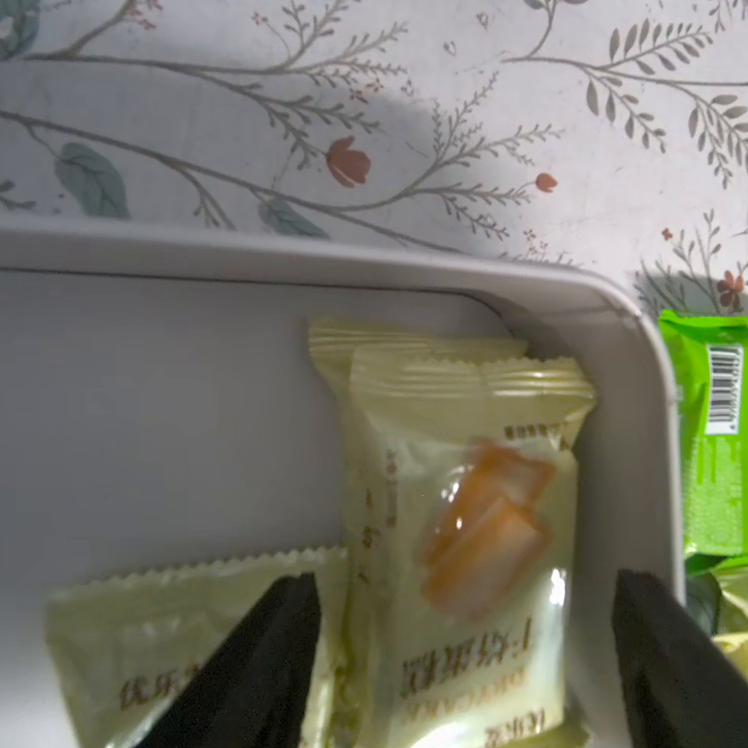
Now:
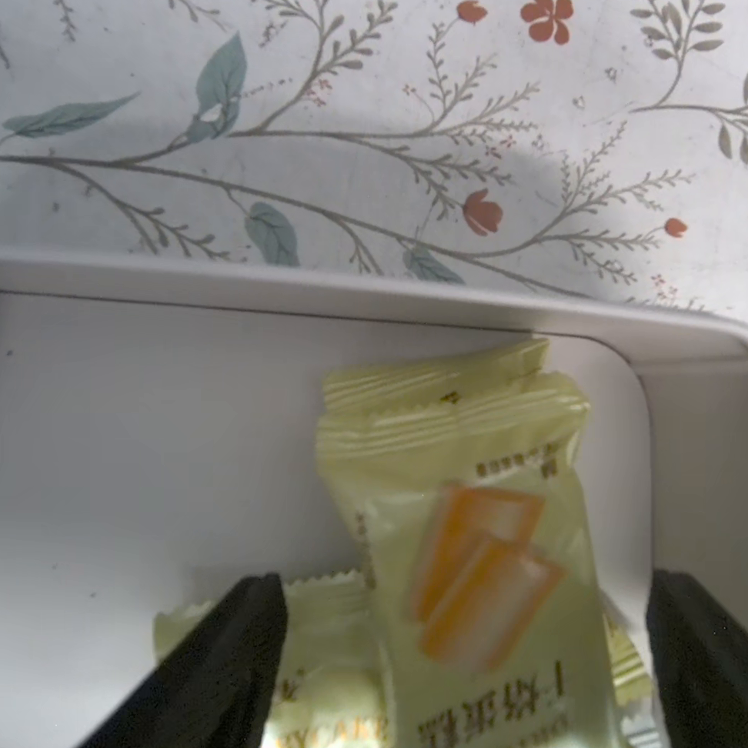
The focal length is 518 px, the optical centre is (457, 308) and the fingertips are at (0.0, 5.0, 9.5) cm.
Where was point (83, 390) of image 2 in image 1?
out of view
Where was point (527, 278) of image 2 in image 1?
[398, 233]
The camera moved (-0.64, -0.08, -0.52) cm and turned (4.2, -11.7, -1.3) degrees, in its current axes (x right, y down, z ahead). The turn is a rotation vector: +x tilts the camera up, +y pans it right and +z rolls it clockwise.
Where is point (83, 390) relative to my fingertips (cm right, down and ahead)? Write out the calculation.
Match in image 1: out of view, so can't triangulate
Estimated depth ~ 11.6 cm
Right of the camera = (x - centre x) * depth / focal length = (83 - 457) * 11.6 / 518 = -8.4 cm
Down from the camera = (y - centre y) * depth / focal length = (390 - 308) * 11.6 / 518 = 1.8 cm
Offset = (right, down, depth) - fingertips = (-8.4, 1.8, 11.6) - (0.0, 5.0, 9.5) = (-8.4, -3.2, 2.1) cm
Between the fingers? no
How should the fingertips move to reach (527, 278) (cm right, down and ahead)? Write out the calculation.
Match in image 1: (398, 233)
Lens distortion: small
Without the rotation = (398, 233) rotated by (-4.2, 11.7, 1.3) degrees = (506, 272)
Parallax in x = 506 - 527 = -21 px
Pixels from centre = 506 - 457 = 49 px
Depth = (focal length * move right - pixels from centre * move ahead) / parallax = (518 * (-0.64) - 49 * (-0.52)) / (-21) = (-331.52 - (-25.48)) / (-21) = -306.04 / (-21) = 14.6 cm
Right of the camera = (x - centre x) * depth / focal length = (527 - 457) * 14.6 / 518 = 2.0 cm
Down from the camera = (y - centre y) * depth / focal length = (278 - 308) * 14.6 / 518 = -0.8 cm
Offset = (right, down, depth) - fingertips = (2.0, -0.8, 14.6) - (0.0, 5.0, 9.5) = (2.0, -5.8, 5.1) cm
Between the fingers? no
